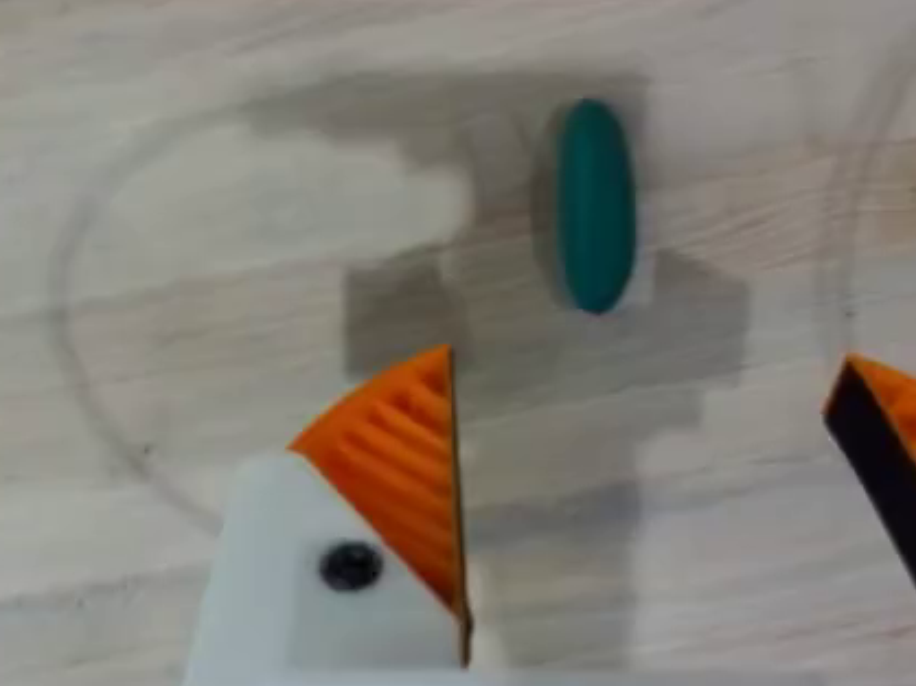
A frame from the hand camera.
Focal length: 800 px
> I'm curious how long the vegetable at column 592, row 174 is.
3.5 inches
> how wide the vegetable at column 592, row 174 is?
1.3 inches
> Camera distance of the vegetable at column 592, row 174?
13.5 inches
